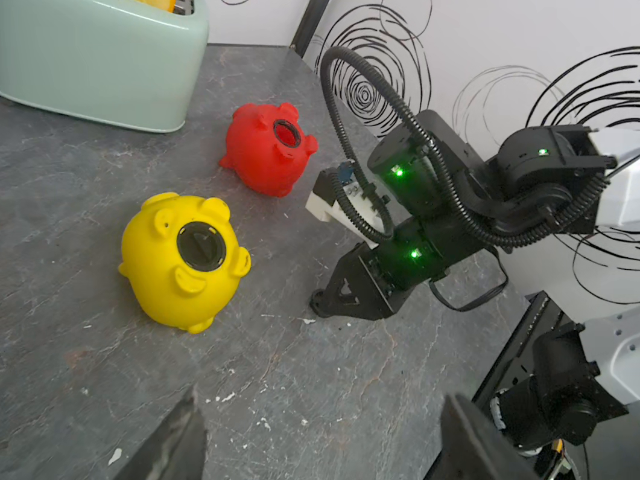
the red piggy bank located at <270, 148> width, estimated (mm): 110
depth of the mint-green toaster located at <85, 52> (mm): 444
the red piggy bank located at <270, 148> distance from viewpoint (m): 0.514
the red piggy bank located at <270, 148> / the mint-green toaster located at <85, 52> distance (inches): 8.9
